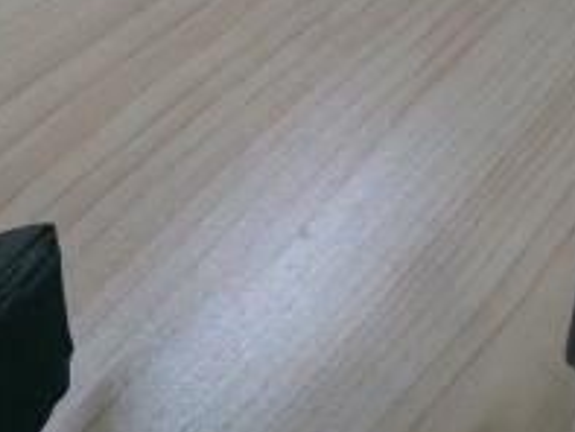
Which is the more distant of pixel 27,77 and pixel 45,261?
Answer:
pixel 27,77
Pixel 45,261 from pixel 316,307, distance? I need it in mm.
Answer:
59 mm
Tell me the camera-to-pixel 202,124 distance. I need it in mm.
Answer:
155 mm
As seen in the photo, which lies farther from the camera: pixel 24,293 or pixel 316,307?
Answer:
pixel 316,307
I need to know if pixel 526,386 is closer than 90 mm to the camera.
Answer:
nope
